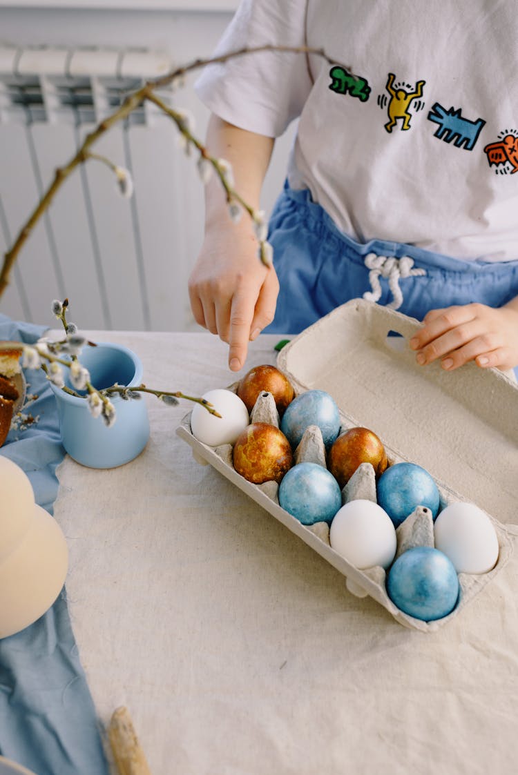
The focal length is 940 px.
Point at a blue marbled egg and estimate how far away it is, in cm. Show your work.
Location: (423, 584)
Endpoints: (403, 552), (444, 615)
Size in the image = √((444 − 403)² + (615 − 552)²) = 75 px
Physical size ≈ 4.7 cm
Distance from the camera = focal length × physical size / size in the image = 940 × 4.7 / 75 = 58.9 cm
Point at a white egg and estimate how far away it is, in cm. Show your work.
Location: (364, 535)
Endpoints: (340, 508), (389, 564)
Size in the image = √((389 − 340)² + (564 − 508)²) = 74 px
Physical size ≈ 4.8 cm
Distance from the camera = focal length × physical size / size in the image = 940 × 4.8 / 74 = 61.0 cm
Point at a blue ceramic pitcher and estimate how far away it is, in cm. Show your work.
Location: (94, 429)
Endpoints: (99, 466), (111, 344)
Size in the image = √((111 − 99)² + (466 − 344)²) = 123 px
Physical size ≈ 9.1 cm
Distance from the camera = focal length × physical size / size in the image = 940 × 9.1 / 123 = 69.5 cm
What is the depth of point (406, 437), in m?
0.731
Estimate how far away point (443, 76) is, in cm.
74.6
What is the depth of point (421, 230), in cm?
81.4
